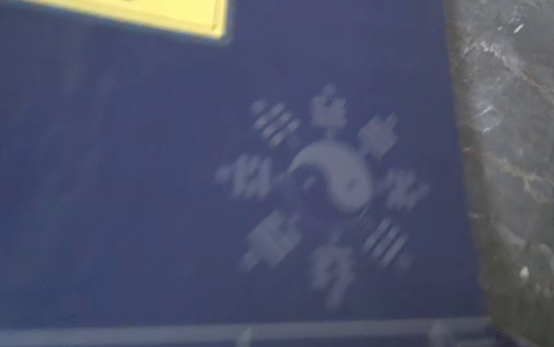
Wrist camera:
Query: please estimate depth for the point at x=498, y=157
A: 0.044 m B: 0.141 m C: 0.024 m D: 0.078 m
Result: B
Query: How far does the point at x=488, y=186 lie from the point of view of this shot?
A: 0.313 m B: 0.209 m C: 0.093 m D: 0.139 m
Result: D
Query: Find the distance between the point at x=548, y=229 and the camera.
A: 0.203 m B: 0.132 m
Result: B
